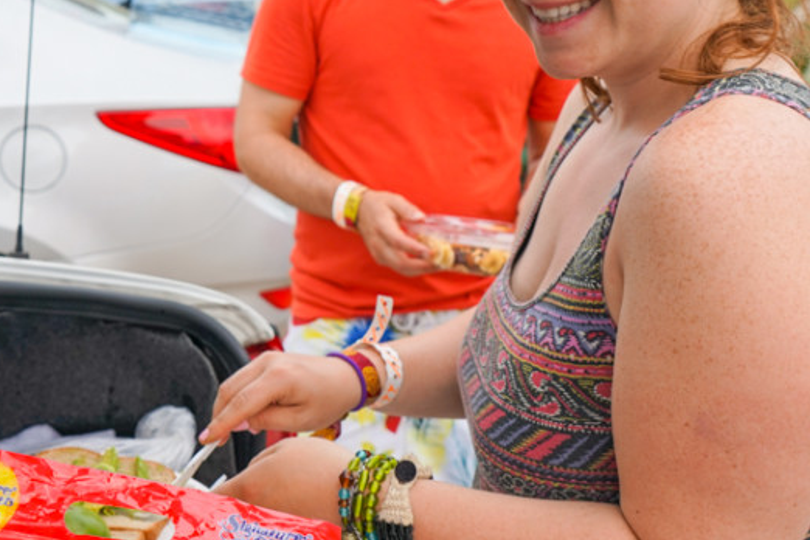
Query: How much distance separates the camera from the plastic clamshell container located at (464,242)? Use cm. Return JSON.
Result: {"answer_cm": 208.4}
